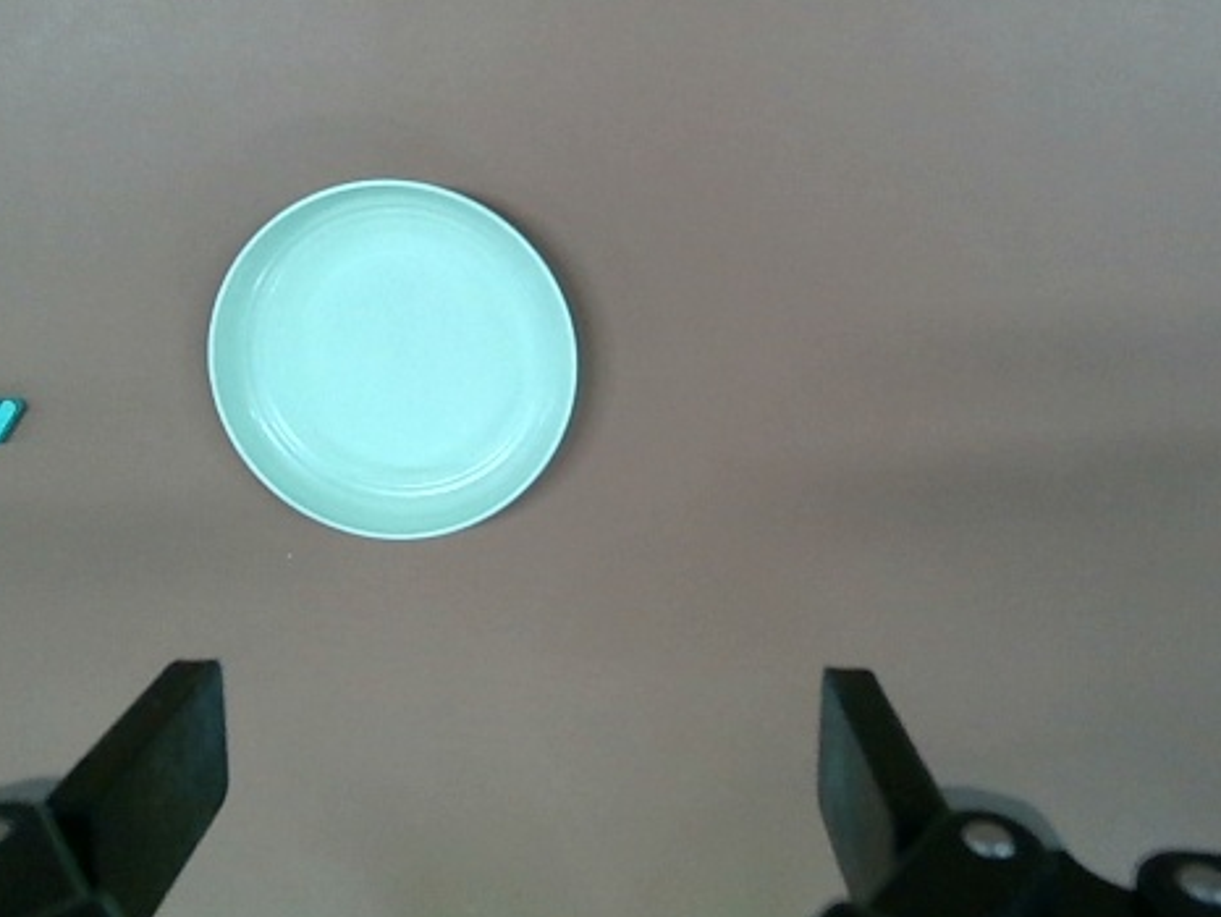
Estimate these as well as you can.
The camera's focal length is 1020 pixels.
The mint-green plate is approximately one hundred ninety-seven millimetres in width.
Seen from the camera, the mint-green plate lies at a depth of five hundred sixty-two millimetres.
